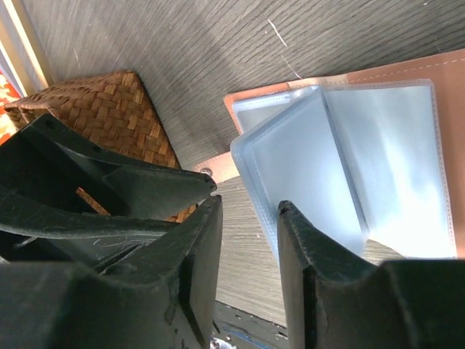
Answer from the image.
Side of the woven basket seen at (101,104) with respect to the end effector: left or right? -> Left
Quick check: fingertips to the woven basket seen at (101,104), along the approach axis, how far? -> Approx. 14.2 centimetres
